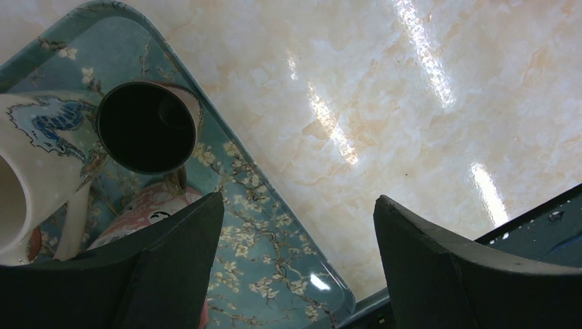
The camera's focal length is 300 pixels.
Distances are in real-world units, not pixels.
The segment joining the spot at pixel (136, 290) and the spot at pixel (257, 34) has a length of 25.0 cm.
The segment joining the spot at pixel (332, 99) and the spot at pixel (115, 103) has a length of 18.9 cm.
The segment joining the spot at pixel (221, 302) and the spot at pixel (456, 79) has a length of 37.9 cm.
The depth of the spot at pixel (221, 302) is 38.0 cm.
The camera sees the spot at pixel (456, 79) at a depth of 30.0 cm.
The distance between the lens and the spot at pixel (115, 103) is 20.6 cm.
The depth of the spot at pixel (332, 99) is 29.9 cm.
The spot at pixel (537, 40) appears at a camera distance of 29.1 cm.
